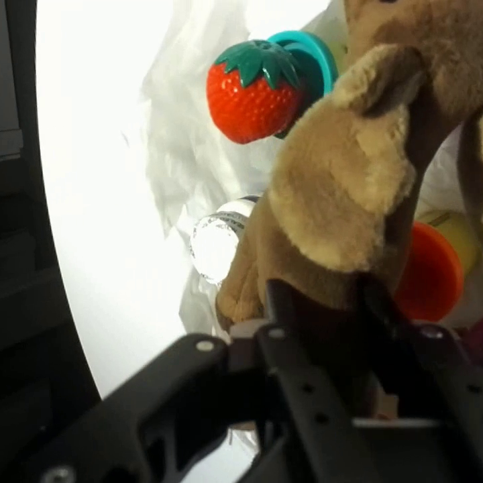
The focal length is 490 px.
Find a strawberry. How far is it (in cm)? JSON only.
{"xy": [249, 97], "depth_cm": 21.0}
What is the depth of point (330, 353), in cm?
14.9
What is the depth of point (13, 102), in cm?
200.5
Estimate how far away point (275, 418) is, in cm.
9.9
